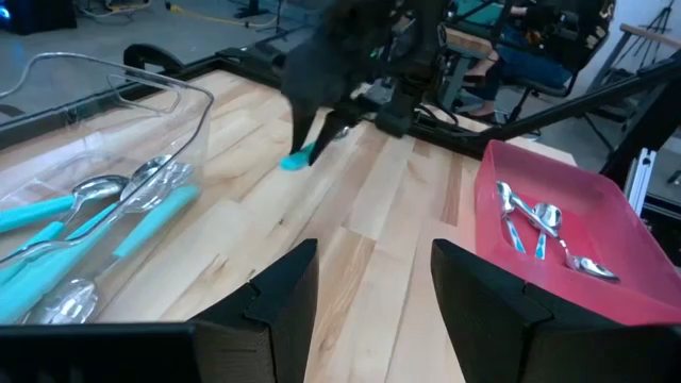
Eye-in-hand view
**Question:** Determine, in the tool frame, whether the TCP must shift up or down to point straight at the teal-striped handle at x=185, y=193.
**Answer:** Shift down.

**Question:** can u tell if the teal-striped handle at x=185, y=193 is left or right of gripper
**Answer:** Left for the teal-striped handle at x=185, y=193.

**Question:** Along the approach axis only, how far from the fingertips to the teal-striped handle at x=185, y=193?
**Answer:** 0.251 m along the approach axis.

